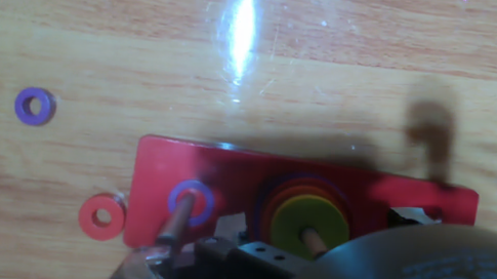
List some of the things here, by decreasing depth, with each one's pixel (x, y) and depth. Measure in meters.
1. red ring: [94, 229]; 0.251 m
2. purple ring: [22, 102]; 0.247 m
3. red rectangular base: [235, 178]; 0.245 m
4. red ring: [200, 202]; 0.243 m
5. purple ring: [196, 221]; 0.243 m
6. purple ring: [272, 185]; 0.240 m
7. red ring: [279, 198]; 0.221 m
8. yellow ring: [297, 213]; 0.212 m

